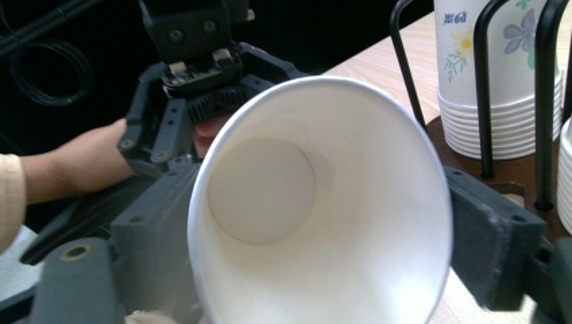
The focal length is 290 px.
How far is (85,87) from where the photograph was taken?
1006 millimetres

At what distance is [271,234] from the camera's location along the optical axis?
0.135m

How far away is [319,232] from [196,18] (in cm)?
13.9

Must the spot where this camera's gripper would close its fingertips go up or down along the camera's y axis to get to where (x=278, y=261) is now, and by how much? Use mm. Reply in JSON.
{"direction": "down", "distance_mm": 33}

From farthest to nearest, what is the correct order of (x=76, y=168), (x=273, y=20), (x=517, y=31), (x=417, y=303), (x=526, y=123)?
1. (x=273, y=20)
2. (x=76, y=168)
3. (x=526, y=123)
4. (x=517, y=31)
5. (x=417, y=303)

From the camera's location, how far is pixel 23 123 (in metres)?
1.008

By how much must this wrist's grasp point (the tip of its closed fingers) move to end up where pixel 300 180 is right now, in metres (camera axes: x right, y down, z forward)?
(-0.002, 0.002, 0.018)

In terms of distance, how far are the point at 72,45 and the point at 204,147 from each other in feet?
3.414

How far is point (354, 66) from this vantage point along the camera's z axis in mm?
487

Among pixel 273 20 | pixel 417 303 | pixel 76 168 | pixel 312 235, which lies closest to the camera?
pixel 417 303

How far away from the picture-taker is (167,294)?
0.068 m

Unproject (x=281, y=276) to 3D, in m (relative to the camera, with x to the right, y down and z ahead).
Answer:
(-0.002, 0.041, 0.106)

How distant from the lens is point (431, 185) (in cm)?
8.1

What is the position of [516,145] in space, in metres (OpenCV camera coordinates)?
(0.156, -0.011, 0.197)

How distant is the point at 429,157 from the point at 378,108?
0.019m

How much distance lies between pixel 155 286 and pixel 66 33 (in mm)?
1157

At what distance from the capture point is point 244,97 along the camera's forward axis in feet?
0.595

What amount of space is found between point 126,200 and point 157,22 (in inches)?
11.55

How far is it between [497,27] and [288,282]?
178mm

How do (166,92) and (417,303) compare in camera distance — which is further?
(166,92)

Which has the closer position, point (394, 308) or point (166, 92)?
point (394, 308)

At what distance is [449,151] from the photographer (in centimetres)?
23.7

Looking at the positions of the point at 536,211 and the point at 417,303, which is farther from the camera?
the point at 536,211

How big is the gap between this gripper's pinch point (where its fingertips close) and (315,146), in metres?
0.013

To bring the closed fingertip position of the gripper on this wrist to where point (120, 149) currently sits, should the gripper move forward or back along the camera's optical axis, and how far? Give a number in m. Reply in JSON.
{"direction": "forward", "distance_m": 0.025}

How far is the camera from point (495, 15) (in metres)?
0.161

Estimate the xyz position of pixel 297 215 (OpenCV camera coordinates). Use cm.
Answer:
(0.6, 2.5, 13.6)
